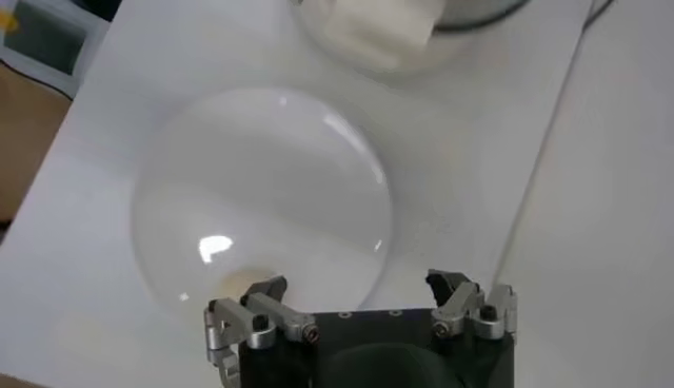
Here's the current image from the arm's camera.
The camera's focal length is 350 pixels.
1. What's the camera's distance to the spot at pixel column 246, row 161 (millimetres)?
433 mm or so.
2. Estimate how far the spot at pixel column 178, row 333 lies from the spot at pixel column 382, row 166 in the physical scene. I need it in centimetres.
roughly 33.4 cm
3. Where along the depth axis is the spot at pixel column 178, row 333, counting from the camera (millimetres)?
About 421 mm from the camera.
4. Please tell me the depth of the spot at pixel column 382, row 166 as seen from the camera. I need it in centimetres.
Roughly 47.1 cm from the viewpoint.
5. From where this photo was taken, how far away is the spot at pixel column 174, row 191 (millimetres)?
Roughly 416 mm.
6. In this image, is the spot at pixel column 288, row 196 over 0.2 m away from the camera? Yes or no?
Yes.
